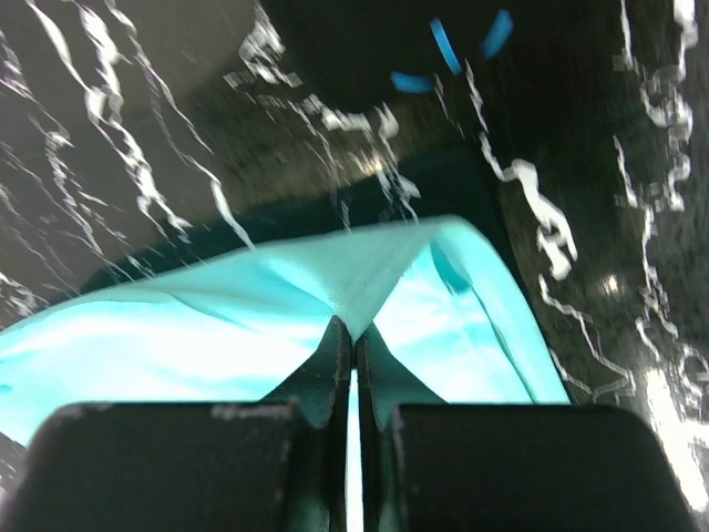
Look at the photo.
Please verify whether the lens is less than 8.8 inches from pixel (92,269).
no

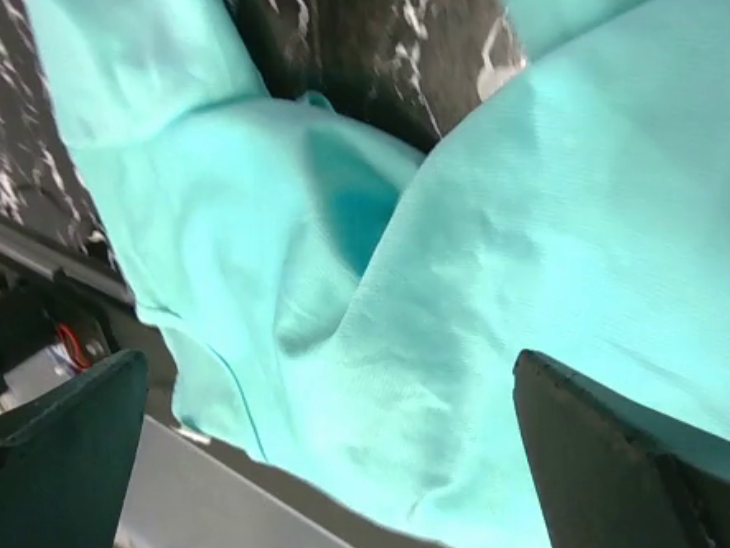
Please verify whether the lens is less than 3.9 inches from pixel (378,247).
no

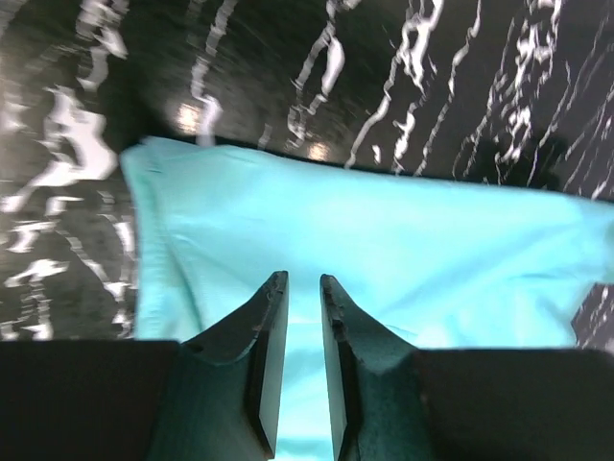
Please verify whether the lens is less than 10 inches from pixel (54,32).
yes

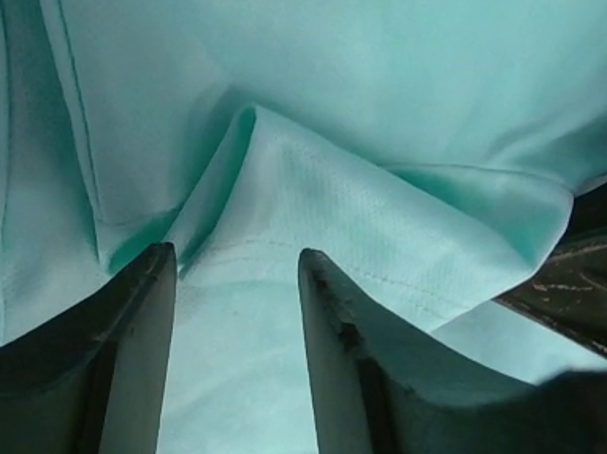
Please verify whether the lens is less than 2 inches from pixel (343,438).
no

